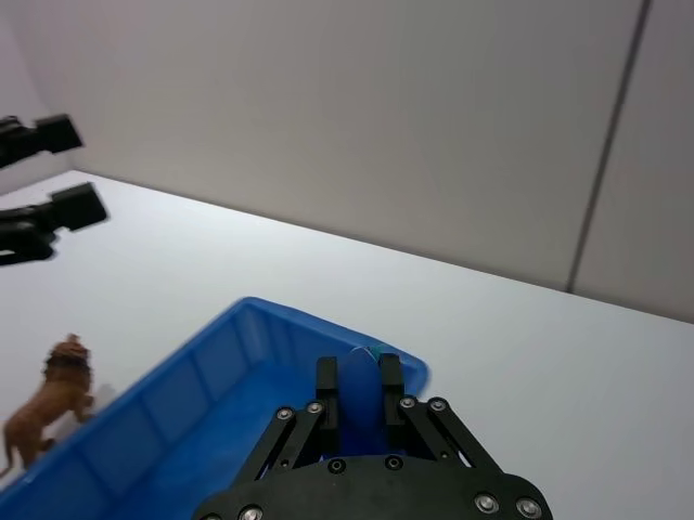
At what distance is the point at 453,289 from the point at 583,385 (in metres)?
0.160

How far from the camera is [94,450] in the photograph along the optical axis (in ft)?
0.908

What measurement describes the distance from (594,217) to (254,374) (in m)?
0.358

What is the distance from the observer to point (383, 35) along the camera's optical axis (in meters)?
0.431

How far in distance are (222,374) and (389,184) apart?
0.291 metres

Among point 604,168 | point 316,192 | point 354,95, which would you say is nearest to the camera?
point 604,168

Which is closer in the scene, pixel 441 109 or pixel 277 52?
pixel 441 109

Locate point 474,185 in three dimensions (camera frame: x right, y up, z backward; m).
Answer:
(0.140, 0.081, -0.461)

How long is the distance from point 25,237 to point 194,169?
547 mm

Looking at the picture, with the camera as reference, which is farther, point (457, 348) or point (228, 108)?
point (228, 108)

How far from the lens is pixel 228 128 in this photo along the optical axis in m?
0.611

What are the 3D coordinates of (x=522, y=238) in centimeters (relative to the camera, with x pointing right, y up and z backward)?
(19.3, 2.4, -46.3)

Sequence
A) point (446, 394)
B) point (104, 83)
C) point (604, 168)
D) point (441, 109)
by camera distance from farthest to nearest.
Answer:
point (104, 83) > point (441, 109) > point (604, 168) > point (446, 394)

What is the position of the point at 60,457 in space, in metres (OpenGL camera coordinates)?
(-0.174, -0.121, -0.259)

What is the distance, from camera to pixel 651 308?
42.7 cm

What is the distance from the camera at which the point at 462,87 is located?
0.416 metres

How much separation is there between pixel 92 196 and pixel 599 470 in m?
0.359

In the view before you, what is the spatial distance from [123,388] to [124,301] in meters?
0.141

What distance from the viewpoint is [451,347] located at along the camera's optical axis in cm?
40.7

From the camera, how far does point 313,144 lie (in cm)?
54.7

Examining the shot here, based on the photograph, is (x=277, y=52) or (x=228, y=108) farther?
(x=228, y=108)

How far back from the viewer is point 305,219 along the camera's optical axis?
623 millimetres

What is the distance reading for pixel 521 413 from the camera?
1.120ft
